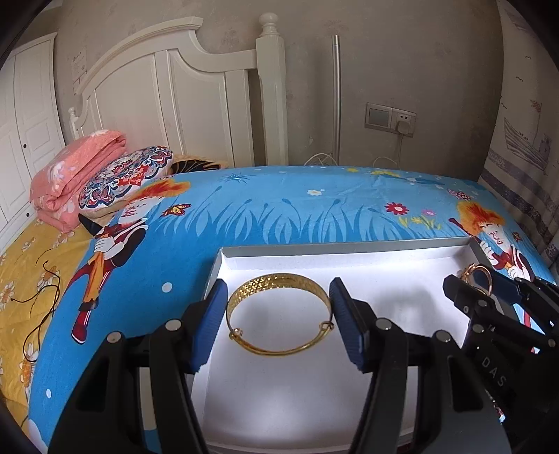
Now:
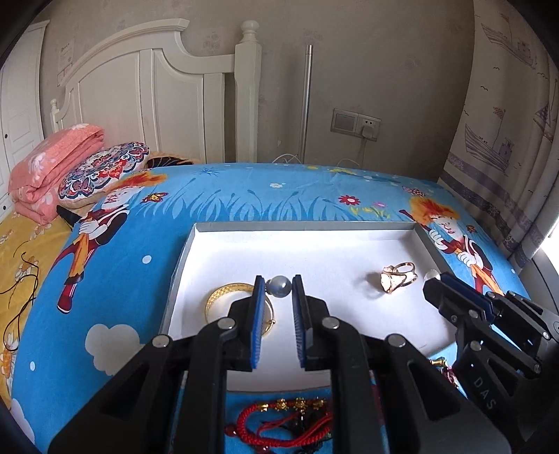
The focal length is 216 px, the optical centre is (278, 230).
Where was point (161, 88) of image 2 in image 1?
[180, 89]
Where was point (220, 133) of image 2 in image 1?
[247, 133]
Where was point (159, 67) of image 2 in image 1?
[176, 68]
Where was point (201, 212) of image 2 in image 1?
[229, 227]
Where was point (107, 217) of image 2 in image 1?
[124, 234]
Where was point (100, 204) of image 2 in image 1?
[117, 218]
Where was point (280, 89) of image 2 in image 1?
[308, 84]
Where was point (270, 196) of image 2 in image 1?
[309, 206]
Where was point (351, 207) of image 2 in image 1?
[400, 217]
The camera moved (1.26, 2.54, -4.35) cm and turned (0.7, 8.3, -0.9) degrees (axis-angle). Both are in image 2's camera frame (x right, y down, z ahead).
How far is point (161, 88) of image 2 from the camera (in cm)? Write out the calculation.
Match in image 1: (180, 89)
Lens distortion: too large to triangulate
Depth by eye ≈ 62.4 cm
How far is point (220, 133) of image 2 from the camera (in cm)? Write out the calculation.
Match in image 1: (247, 133)
Lens distortion: too large to triangulate
Depth by eye ≈ 73.0 cm
